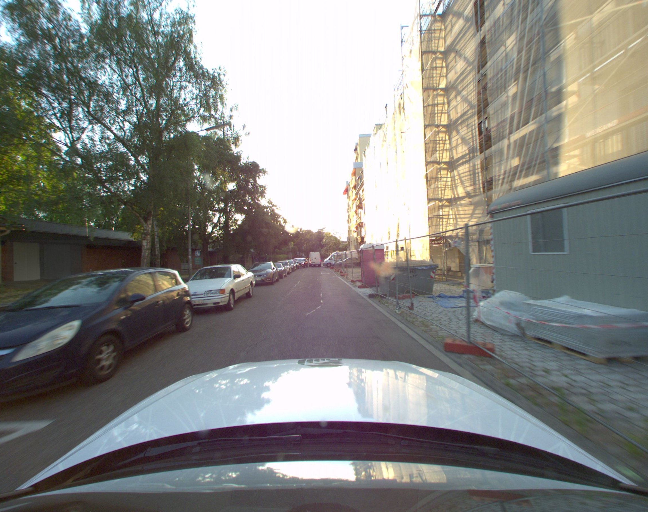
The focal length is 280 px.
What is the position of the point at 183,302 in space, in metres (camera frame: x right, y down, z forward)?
(-3.06, 1.00, 5.91)

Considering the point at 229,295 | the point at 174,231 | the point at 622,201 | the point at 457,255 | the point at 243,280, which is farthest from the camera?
the point at 174,231

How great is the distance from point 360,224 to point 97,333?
46.7 m

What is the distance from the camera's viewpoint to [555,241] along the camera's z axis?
16.8 feet

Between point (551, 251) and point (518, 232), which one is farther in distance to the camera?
point (518, 232)

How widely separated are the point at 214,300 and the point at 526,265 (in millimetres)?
7670

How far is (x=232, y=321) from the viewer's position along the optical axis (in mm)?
6816

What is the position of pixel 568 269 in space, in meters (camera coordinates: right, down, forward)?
(4.27, 0.24, 4.95)

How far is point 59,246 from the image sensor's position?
22.0m

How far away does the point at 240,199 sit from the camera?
2534 centimetres

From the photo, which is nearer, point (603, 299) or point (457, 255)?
point (603, 299)

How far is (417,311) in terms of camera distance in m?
7.52

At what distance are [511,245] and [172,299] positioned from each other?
7294 mm

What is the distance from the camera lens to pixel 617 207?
4131 millimetres

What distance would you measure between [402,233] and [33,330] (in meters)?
22.2

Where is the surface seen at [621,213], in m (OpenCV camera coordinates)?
(4.28, -0.60, 4.10)

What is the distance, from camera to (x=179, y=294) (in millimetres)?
5728

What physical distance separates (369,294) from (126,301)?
26.9 feet

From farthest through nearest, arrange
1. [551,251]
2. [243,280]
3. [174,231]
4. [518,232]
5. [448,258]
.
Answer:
[174,231], [448,258], [243,280], [518,232], [551,251]

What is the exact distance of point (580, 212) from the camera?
4.67 meters

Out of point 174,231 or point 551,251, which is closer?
point 551,251

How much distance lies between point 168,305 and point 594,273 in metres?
7.37

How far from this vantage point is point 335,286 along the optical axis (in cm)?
1517
